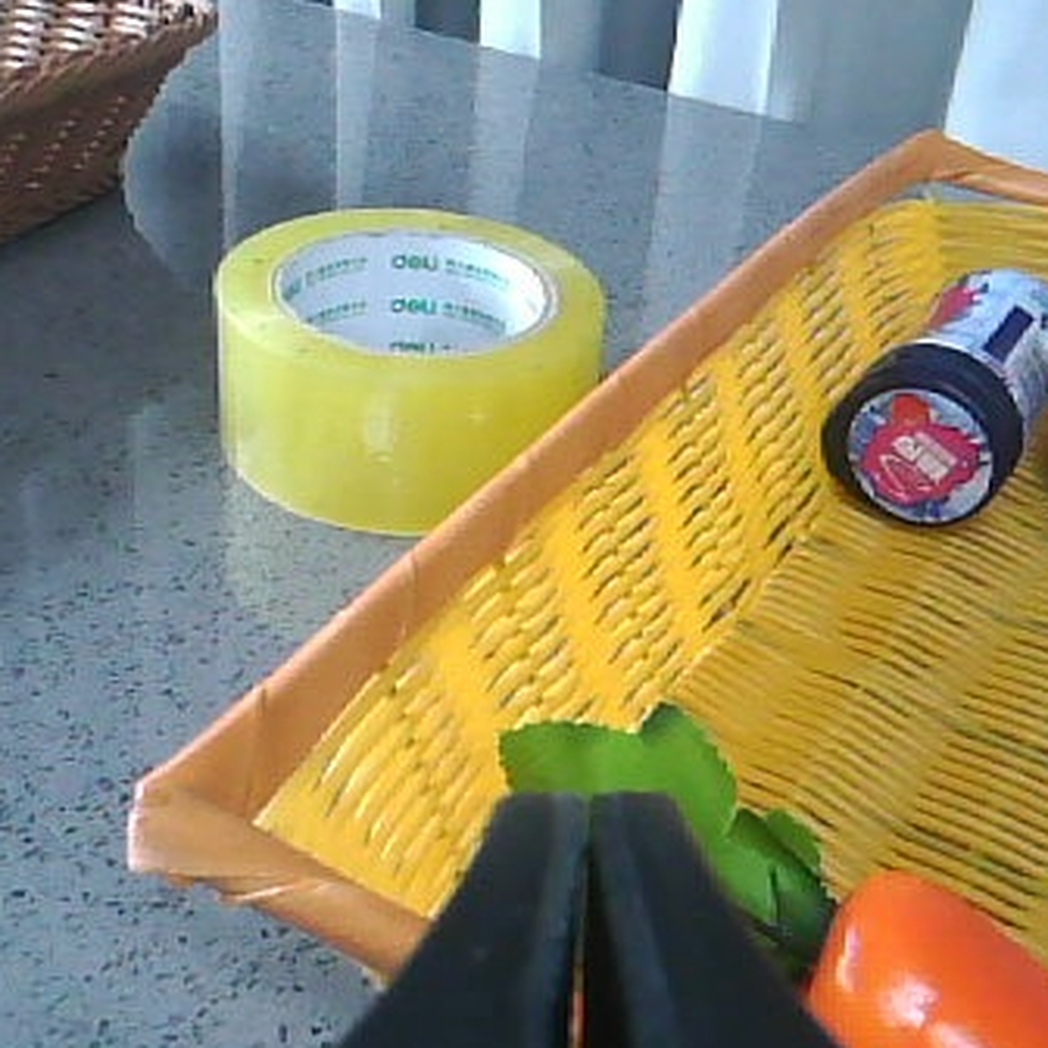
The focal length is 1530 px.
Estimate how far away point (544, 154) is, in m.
0.652
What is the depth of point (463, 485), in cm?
41.4
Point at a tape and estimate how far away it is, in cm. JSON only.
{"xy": [366, 363], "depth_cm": 40.1}
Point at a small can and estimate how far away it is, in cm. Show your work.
Position in the image: (927, 435)
Edges: (904, 345), (1022, 457)
Apparent size = √((1022 − 904)² + (457 − 345)²) = 163 px
Actual size ≈ 4.2 cm
Distance from the camera = focal length × actual size ÷ apparent size = 1530 × 4.2 ÷ 163 = 39.4 cm
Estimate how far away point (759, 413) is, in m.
0.390
